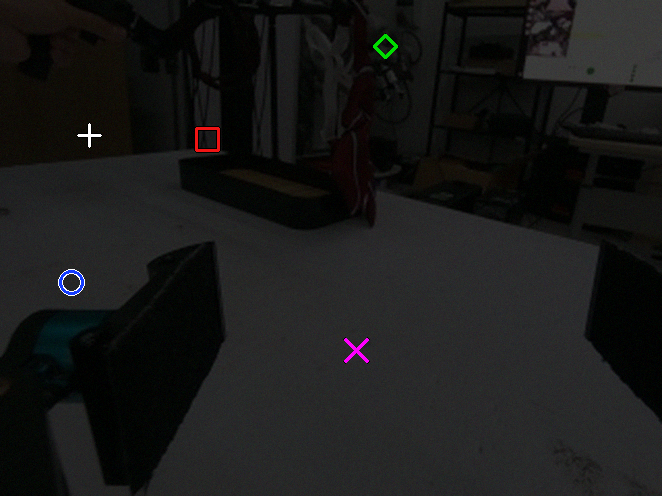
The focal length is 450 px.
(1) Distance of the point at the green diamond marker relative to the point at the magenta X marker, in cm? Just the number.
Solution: 322
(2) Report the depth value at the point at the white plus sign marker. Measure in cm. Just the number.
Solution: 189
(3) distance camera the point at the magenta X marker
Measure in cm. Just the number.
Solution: 23
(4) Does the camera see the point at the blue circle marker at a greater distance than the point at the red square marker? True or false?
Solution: False.
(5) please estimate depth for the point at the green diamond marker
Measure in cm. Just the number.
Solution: 309
